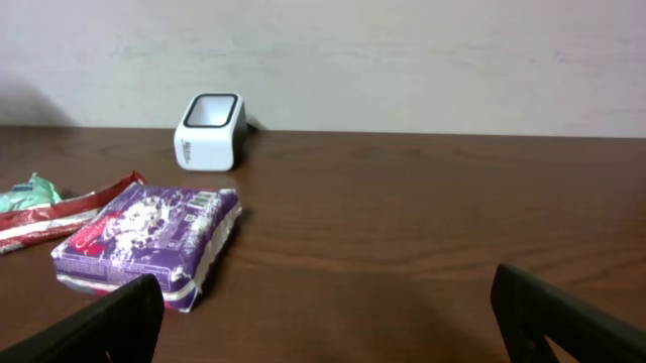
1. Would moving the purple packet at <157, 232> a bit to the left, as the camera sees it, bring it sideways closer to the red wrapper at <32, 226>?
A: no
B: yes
B
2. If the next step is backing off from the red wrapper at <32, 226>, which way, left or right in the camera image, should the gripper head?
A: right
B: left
A
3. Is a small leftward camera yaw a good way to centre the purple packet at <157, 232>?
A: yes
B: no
A
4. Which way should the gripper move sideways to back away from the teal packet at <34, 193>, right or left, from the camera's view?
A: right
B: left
A
